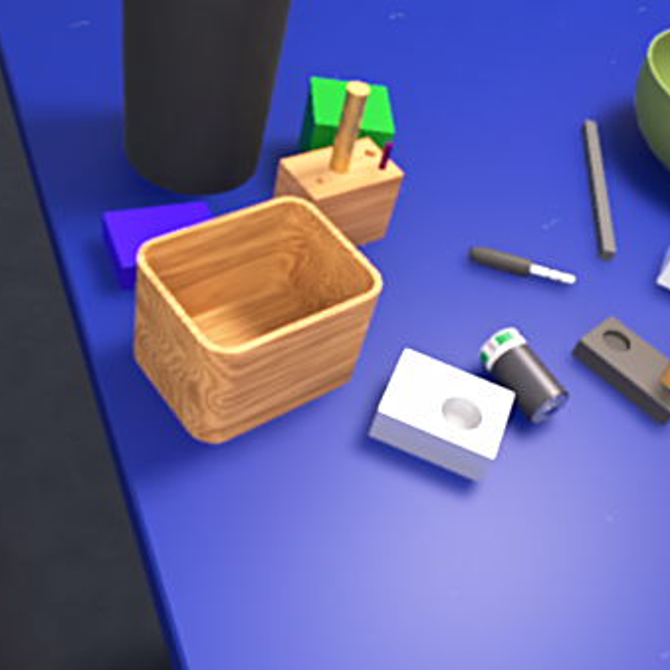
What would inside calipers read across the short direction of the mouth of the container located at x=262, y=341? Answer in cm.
8 cm
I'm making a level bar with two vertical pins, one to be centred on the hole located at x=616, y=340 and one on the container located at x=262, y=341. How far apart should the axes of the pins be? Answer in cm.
22 cm
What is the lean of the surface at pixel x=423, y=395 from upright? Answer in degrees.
90 degrees
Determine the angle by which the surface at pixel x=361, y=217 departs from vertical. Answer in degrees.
0 degrees
